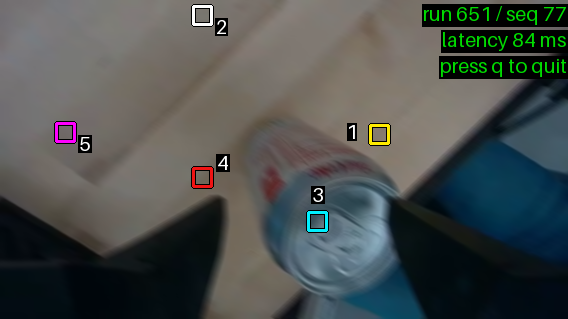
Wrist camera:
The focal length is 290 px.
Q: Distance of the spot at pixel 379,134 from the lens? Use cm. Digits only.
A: 25.1
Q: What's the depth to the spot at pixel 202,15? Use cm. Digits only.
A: 19.1
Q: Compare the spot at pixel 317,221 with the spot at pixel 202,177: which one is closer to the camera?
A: spot at pixel 317,221
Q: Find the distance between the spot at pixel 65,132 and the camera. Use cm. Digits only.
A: 19.3
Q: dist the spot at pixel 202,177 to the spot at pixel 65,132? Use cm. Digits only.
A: 9.6
